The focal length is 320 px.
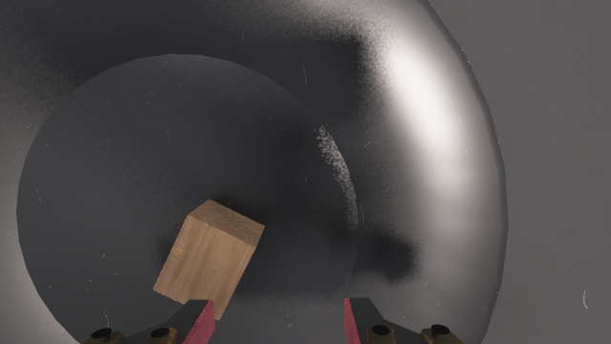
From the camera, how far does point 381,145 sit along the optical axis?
0.412 feet

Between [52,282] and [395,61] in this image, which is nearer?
[395,61]

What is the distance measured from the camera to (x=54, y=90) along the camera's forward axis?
126mm

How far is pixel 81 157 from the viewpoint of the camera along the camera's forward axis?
5.17 inches

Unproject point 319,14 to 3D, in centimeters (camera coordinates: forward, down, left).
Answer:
(11.5, -5.7, -0.5)

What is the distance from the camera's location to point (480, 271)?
123 millimetres

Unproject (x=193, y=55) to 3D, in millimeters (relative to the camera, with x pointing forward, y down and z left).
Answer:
(126, -46, 44)

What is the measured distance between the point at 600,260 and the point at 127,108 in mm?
212

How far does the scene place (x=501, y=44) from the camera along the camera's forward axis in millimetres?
129

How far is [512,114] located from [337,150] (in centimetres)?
7.4

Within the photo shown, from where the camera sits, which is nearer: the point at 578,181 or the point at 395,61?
the point at 395,61

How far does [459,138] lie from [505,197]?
0.091 ft

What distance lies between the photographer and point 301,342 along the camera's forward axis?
5.59 inches

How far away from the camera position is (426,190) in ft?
0.408

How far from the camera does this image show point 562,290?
0.143 m

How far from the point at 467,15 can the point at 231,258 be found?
0.130 m

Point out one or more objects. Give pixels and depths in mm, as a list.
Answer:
- plate [258, 139]: 130 mm
- block [209, 256]: 110 mm
